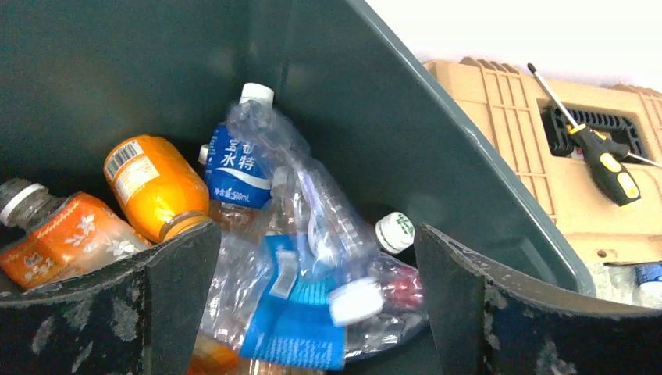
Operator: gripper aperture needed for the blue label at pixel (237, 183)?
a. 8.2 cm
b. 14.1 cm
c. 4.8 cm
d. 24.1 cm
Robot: c
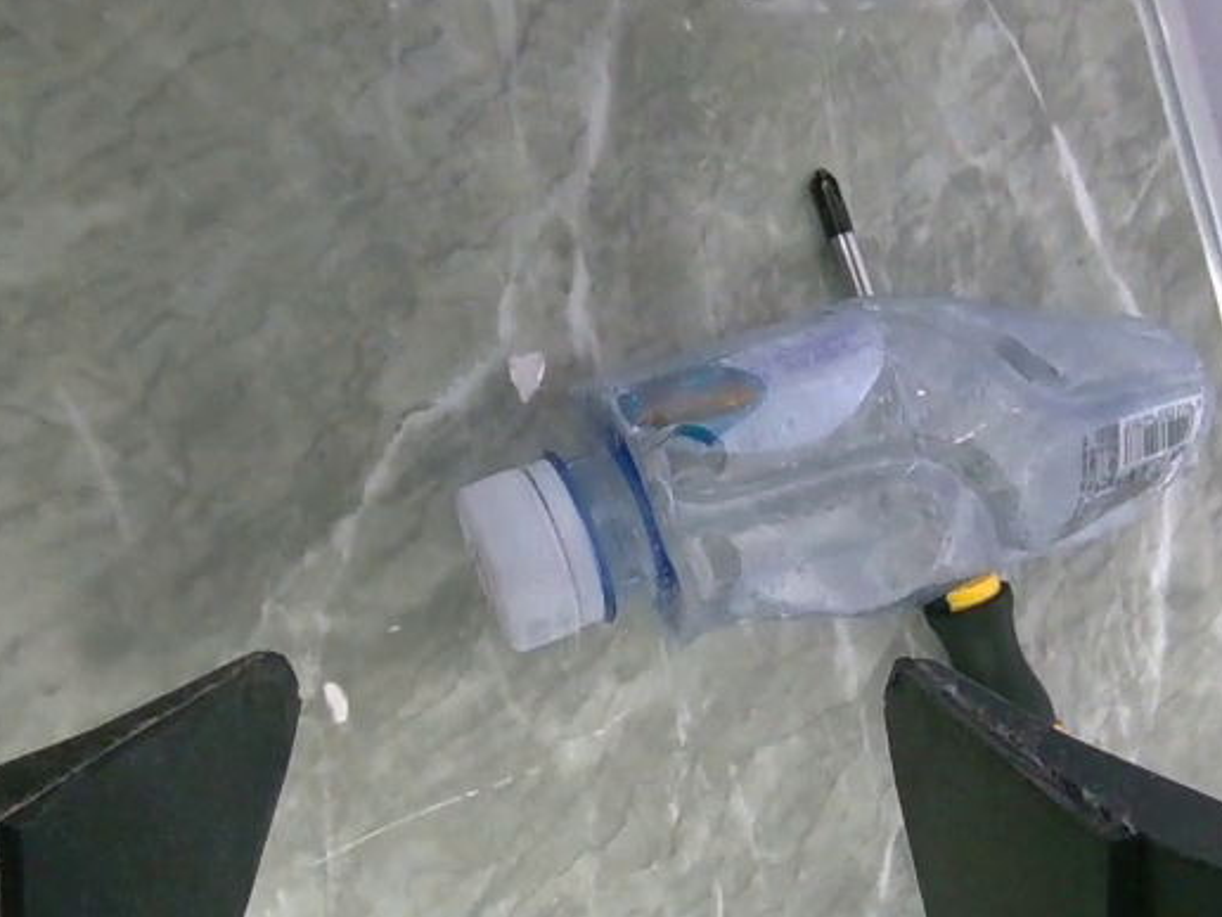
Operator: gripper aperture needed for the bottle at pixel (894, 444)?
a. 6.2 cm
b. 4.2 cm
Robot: a
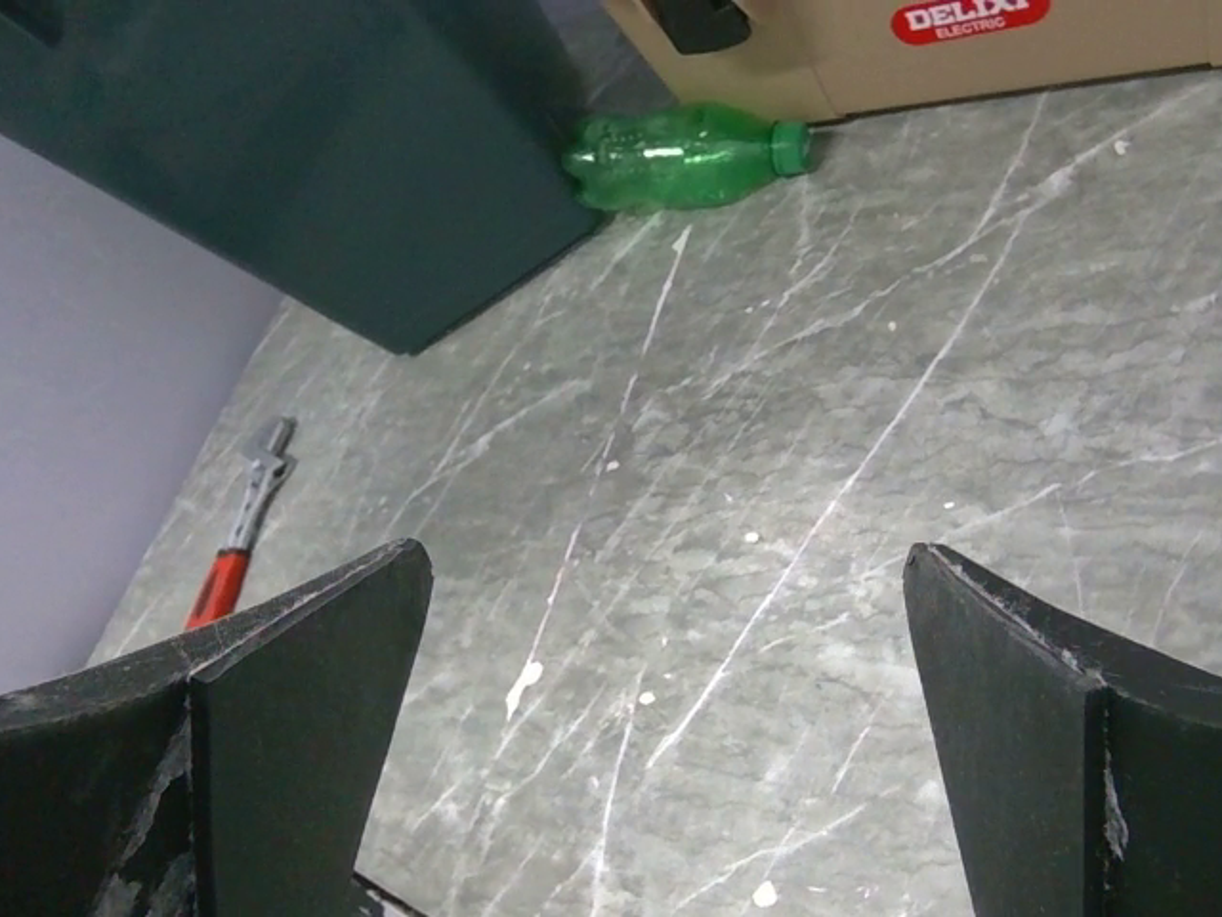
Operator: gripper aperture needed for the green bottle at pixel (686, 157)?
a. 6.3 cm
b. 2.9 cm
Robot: a
